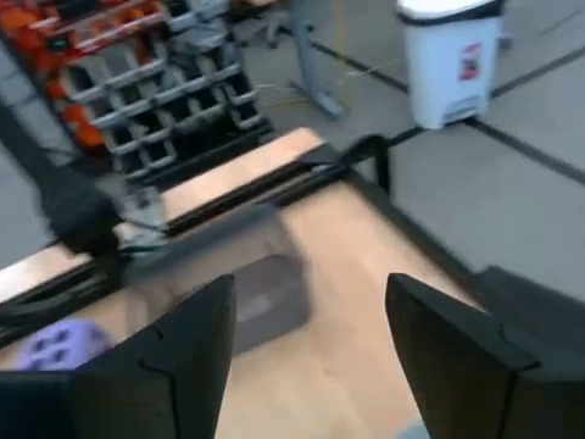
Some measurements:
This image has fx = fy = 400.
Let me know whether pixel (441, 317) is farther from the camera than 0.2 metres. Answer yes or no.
No
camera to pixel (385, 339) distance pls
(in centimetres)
Somewhere near 41.3 centimetres.
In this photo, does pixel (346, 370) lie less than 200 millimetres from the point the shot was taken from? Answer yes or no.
No
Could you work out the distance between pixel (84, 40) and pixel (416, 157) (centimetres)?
166.2 centimetres or so.
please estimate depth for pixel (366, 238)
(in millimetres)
The depth is 519 millimetres.
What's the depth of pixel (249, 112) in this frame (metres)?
Close to 2.183 metres.
